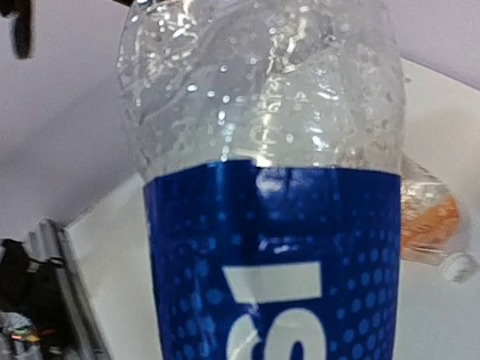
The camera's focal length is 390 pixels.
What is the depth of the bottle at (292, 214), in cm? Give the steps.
Physical size ≈ 3.8 cm
Opposite edges: (148, 214), (400, 214)
Size in the image = 400 − 148 = 252 px
Distance from the camera = focal length × physical size / size in the image = 390 × 3.8 / 252 = 5.9 cm
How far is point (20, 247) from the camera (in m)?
0.462
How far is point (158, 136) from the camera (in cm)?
5.7
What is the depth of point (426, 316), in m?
0.389
